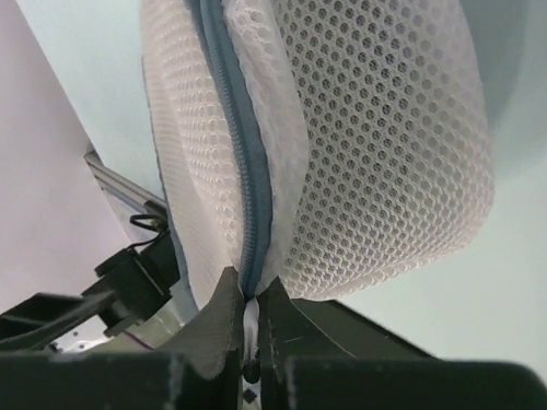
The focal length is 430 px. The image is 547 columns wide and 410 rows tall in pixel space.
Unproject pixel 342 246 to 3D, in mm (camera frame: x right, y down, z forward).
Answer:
(24, 14, 151)

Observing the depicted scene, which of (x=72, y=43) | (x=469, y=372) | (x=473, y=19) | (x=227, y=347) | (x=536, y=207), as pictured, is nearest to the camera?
(x=469, y=372)

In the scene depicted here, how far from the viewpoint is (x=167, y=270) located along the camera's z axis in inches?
21.26

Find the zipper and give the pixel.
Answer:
[237,144]

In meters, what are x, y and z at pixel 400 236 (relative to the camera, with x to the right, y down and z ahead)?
(0.045, 0.011, 0.152)

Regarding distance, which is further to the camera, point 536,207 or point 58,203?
point 58,203

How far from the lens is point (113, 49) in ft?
1.385

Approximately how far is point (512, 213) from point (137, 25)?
12.63 inches

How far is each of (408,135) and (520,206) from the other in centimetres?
11.6

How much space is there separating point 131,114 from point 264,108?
411mm

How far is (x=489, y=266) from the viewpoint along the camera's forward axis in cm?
25.2

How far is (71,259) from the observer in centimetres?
79.4

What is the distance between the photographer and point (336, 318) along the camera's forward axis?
0.416m

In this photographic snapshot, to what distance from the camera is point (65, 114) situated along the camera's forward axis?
69.2 centimetres

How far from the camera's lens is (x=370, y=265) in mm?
157

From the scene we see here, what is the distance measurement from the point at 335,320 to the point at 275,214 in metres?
0.331

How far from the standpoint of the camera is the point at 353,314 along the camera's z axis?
0.394 m

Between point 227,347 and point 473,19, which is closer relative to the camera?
point 227,347
